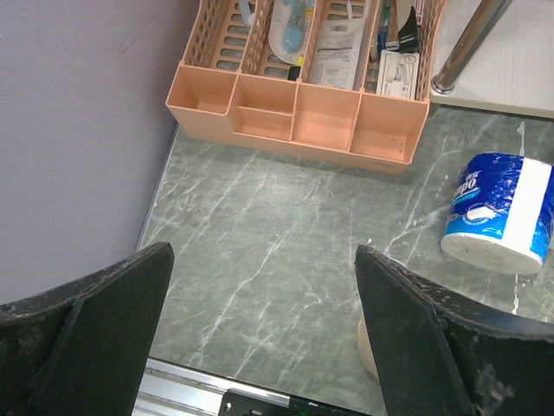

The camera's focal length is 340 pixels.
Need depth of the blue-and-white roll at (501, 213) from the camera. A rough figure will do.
Close to 14 in.

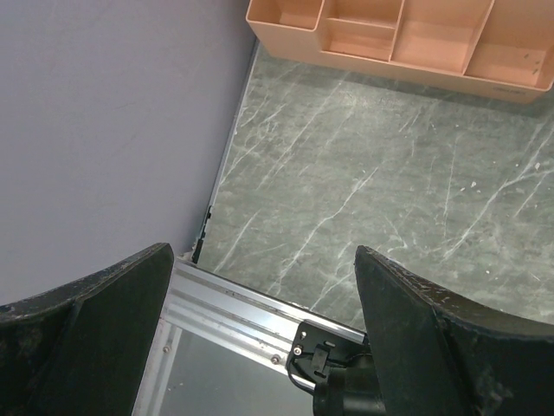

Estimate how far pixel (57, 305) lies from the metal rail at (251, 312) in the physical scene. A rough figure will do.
I get 16 in.

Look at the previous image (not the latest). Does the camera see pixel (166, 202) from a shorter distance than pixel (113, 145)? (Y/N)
N

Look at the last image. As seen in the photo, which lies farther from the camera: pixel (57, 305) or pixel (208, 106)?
Pixel (208, 106) is further away.

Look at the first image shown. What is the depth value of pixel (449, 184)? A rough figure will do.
The camera is 19 in from pixel (449, 184).

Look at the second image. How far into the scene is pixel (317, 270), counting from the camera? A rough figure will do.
Close to 17 in.

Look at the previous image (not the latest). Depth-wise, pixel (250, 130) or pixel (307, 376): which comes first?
Pixel (307, 376).

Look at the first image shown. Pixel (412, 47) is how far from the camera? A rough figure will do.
I'd estimate 19 in.

